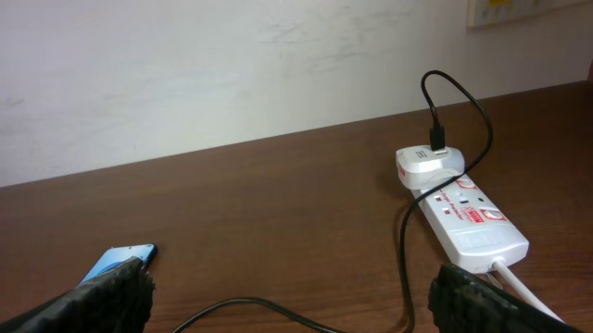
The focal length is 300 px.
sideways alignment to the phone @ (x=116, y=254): 22.6 cm to the left
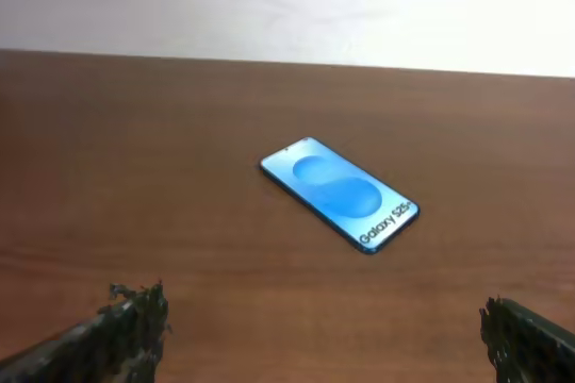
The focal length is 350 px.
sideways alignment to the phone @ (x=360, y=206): 2.7 cm to the right
